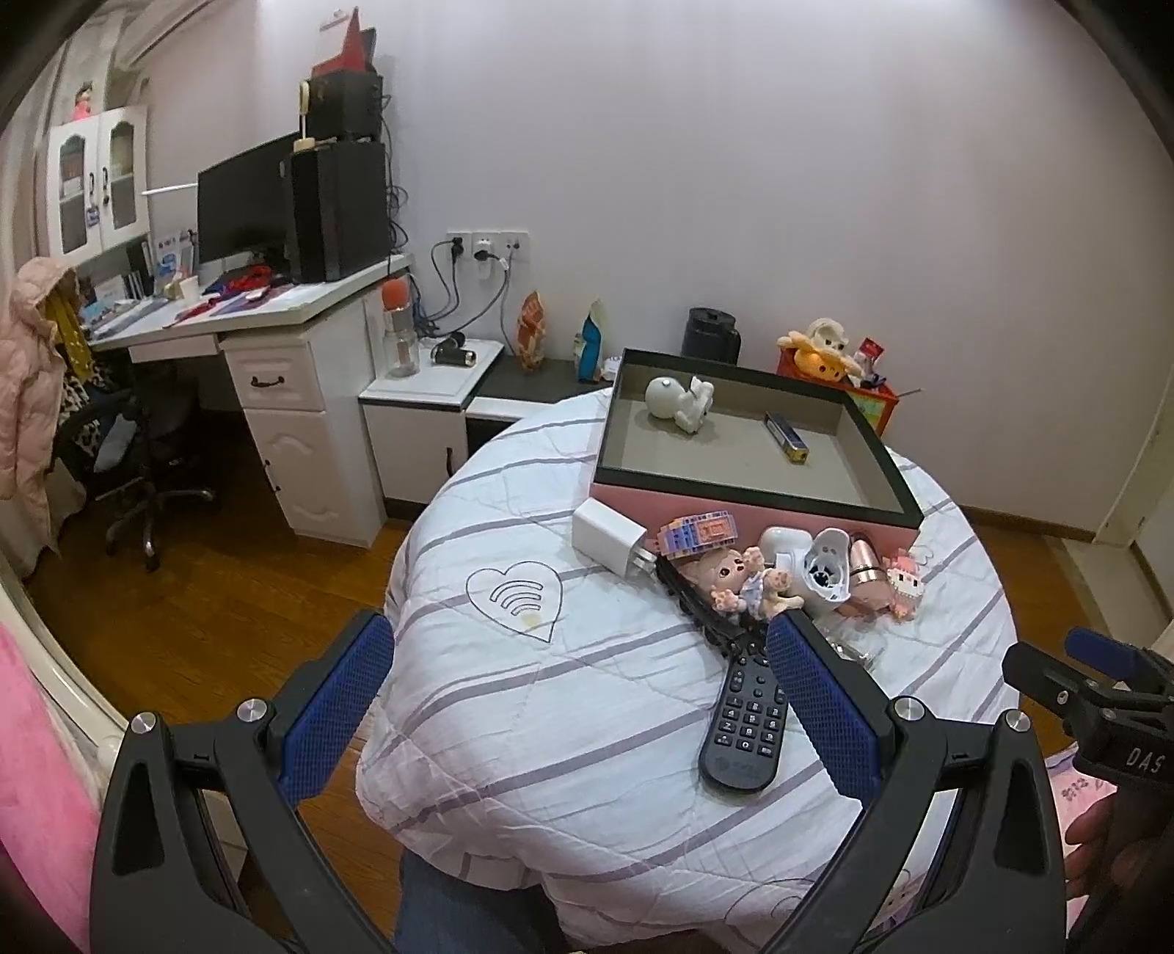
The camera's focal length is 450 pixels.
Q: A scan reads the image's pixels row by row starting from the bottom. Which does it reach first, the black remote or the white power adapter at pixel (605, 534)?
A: the black remote
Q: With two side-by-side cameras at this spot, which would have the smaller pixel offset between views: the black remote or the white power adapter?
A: the white power adapter
